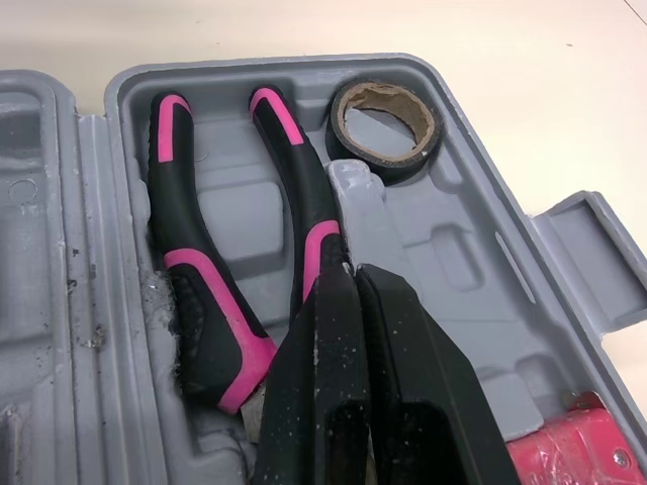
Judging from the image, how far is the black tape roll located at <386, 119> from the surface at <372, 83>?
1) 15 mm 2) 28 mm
1
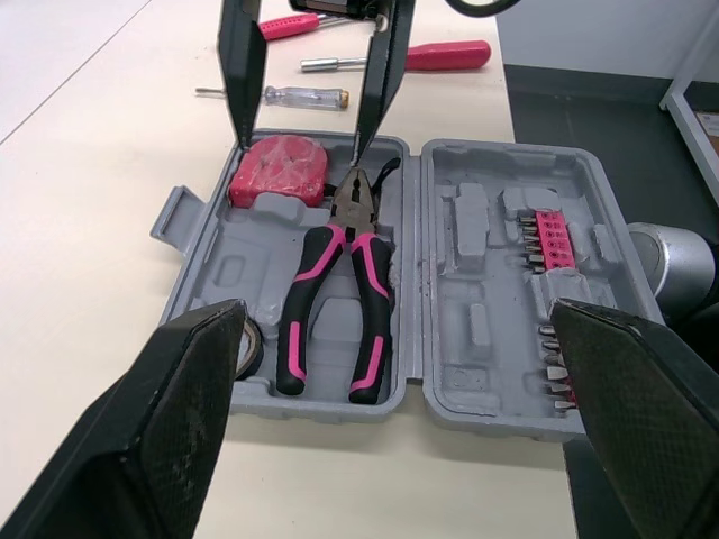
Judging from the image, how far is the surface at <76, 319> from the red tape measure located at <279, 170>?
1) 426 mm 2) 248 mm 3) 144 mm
3
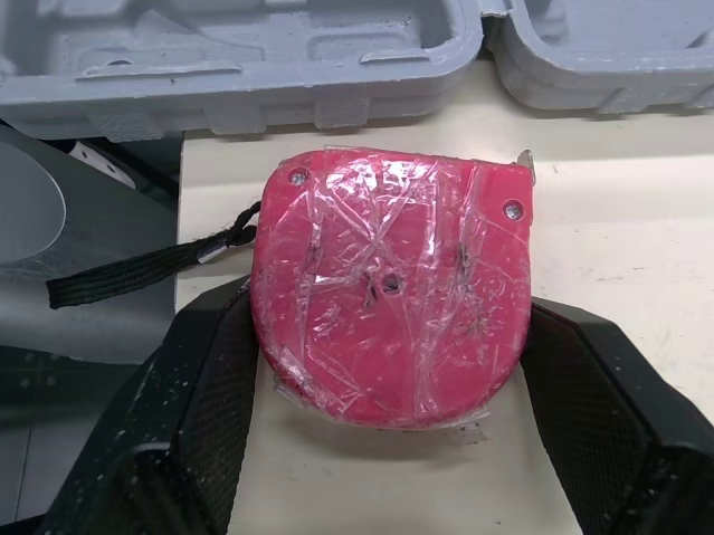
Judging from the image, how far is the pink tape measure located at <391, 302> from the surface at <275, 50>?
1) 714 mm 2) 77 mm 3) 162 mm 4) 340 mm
2
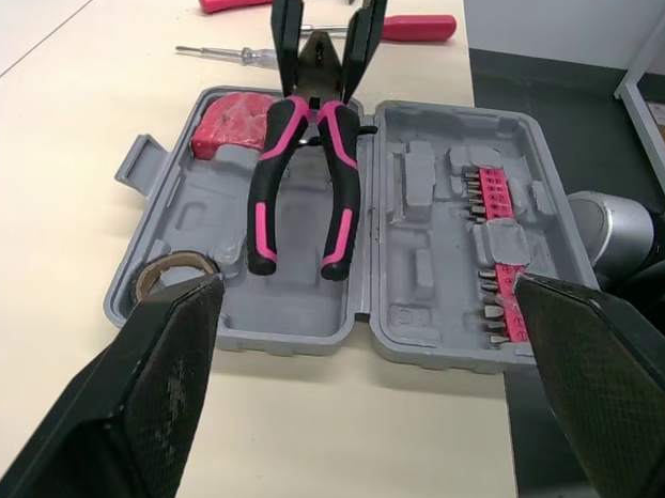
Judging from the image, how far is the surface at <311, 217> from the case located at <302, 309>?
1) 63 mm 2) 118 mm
1
